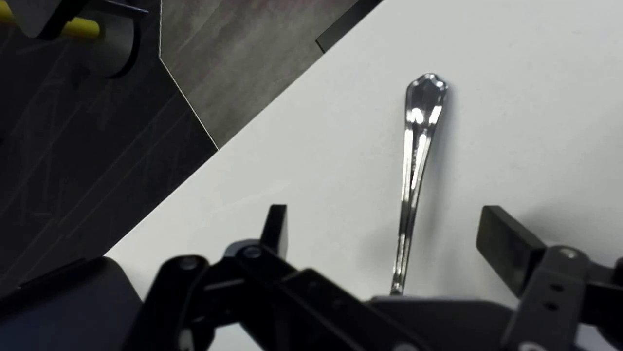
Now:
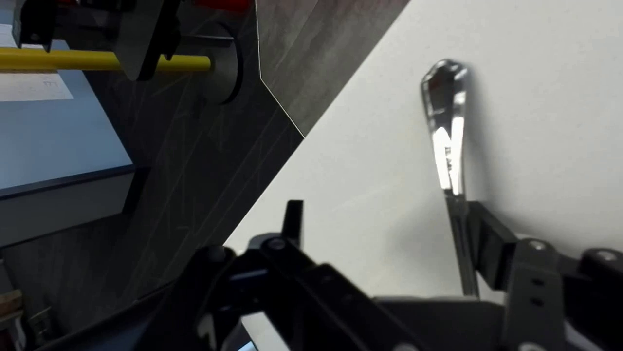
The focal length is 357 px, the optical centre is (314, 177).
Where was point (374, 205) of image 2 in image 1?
[307, 195]
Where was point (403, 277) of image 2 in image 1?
[326, 259]
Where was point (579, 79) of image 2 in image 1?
[477, 110]
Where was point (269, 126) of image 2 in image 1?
[165, 110]
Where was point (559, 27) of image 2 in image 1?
[468, 70]
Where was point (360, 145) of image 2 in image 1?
[300, 140]
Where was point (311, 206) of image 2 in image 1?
[244, 194]
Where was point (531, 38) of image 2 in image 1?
[448, 74]
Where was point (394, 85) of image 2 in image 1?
[338, 92]
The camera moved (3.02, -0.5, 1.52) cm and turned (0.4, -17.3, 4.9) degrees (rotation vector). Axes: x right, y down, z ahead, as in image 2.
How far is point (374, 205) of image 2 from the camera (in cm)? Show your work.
Same point in image 1: (307, 195)
Lens distortion: small
With the camera's turn undone = (307, 195) rotated by (-0.4, 17.3, -4.9) degrees = (419, 194)
Disparity in x = 419 - 374 = 45 px
Pixels from centre = 419 - 314 = 105 px
Depth = (focal length * move right - pixels from centre * move ahead) / disparity = (357 * 3.02 - 105 * 1.52) / 45 = (1078.14 - 159.6) / 45 = 918.54 / 45 = 20.4 cm
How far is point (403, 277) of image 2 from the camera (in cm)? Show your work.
Same point in image 1: (326, 259)
Lens distortion: small
With the camera's turn undone = (326, 259) rotated by (-0.4, 17.3, -4.9) degrees = (446, 261)
Disparity in x = 446 - 403 = 43 px
Pixels from centre = 446 - 314 = 132 px
Depth = (focal length * move right - pixels from centre * move ahead) / disparity = (357 * 3.02 - 132 * 1.52) / 43 = (1078.14 - 200.64) / 43 = 877.5 / 43 = 20.4 cm
